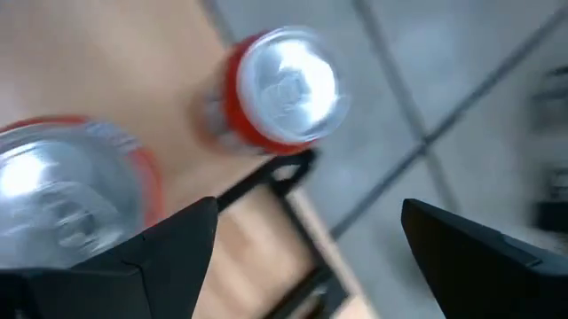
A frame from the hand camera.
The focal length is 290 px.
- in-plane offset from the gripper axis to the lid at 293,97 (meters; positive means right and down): -0.009, -0.035
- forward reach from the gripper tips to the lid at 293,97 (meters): 0.043
